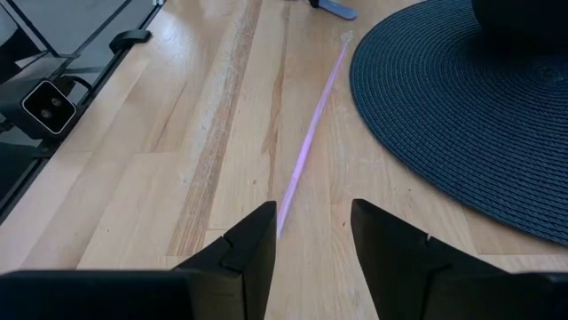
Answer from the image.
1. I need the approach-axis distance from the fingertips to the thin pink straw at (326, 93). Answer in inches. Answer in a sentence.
The along-axis distance from the fingertips to the thin pink straw at (326, 93) works out to 8.3 inches.
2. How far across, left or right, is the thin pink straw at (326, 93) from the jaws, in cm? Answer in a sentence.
Lining my fingers up with the thin pink straw at (326, 93) takes a sideways move of 3.3 centimetres right.
